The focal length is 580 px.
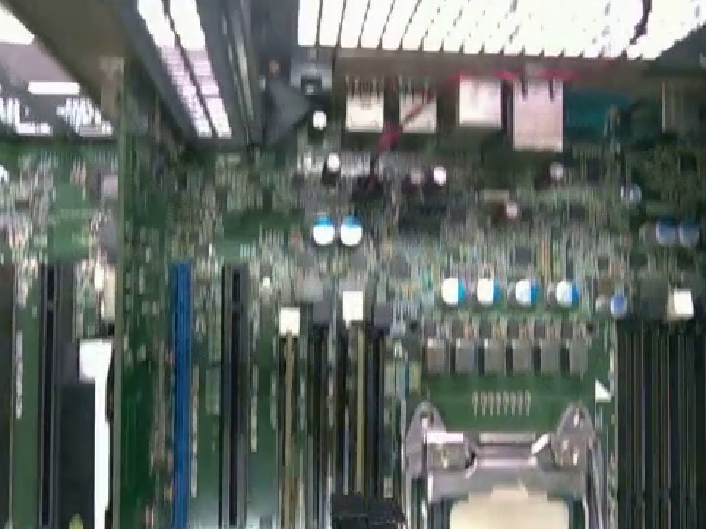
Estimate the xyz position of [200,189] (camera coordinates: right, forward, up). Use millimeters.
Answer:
(-54, 206, 27)

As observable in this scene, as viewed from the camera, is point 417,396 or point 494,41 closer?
point 494,41

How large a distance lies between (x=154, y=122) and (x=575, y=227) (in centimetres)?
15.2

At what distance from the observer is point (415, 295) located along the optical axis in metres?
0.210

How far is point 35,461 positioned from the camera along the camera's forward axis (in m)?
0.189

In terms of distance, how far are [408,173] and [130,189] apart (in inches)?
3.91

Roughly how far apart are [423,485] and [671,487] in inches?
3.70

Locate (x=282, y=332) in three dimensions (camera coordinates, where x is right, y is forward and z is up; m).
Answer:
(-0.023, 0.185, -0.022)

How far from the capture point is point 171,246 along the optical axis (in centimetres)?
18.1

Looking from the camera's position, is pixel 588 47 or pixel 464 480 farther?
pixel 464 480

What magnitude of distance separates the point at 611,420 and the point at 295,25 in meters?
0.174

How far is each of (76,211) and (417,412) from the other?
0.140 meters

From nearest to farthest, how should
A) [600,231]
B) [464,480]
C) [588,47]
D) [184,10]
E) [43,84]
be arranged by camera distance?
[184,10] → [43,84] → [588,47] → [464,480] → [600,231]

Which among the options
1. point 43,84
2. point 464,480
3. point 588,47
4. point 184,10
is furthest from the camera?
point 464,480

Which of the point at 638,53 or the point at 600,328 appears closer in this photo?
the point at 638,53

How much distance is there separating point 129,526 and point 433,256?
13.2cm

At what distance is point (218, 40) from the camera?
12.9cm

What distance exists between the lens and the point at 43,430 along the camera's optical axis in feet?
0.618

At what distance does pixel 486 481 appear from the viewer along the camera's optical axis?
7.90 inches

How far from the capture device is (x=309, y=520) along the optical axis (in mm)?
196

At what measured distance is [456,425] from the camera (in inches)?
8.14

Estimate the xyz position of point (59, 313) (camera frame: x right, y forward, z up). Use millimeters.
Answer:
(-100, 191, -17)

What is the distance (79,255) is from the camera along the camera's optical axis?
0.198 metres
